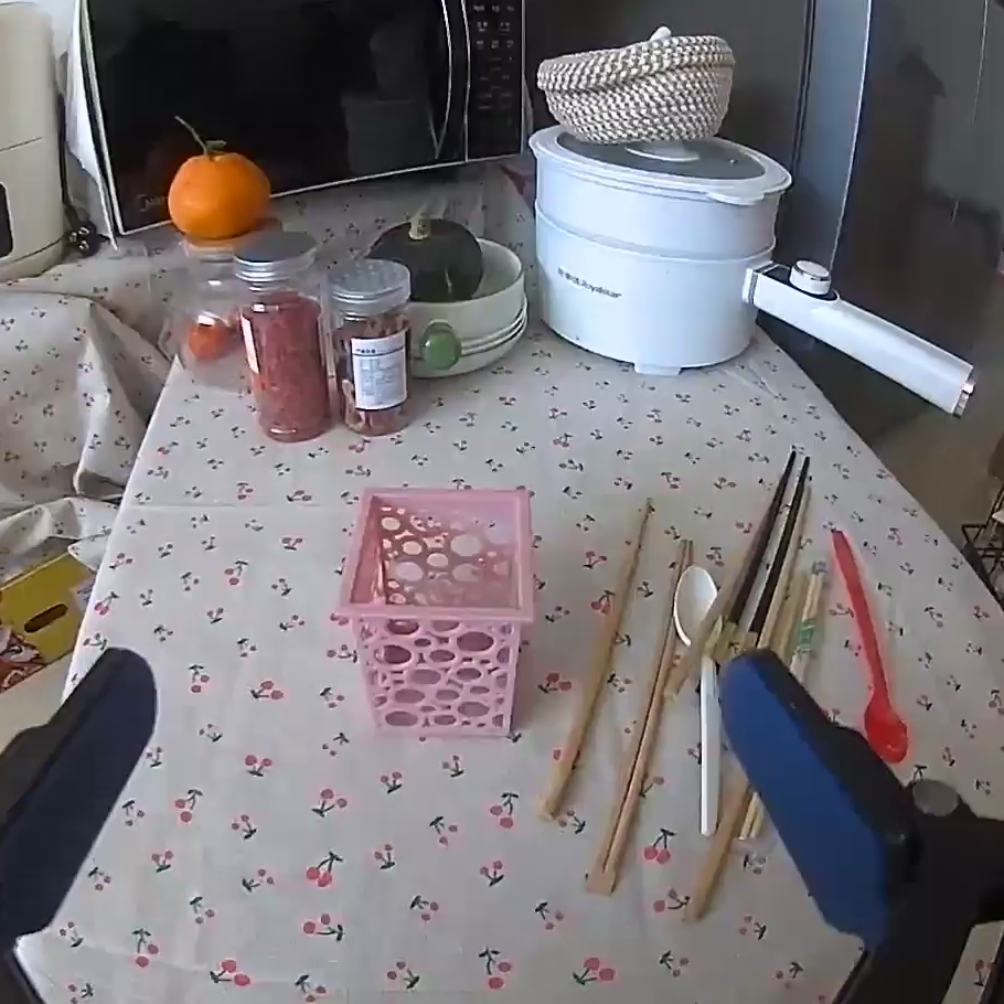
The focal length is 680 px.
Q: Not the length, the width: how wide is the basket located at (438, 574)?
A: 2.9in
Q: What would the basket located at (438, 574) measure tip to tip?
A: 4.6in
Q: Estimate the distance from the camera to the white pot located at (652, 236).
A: 19.0in
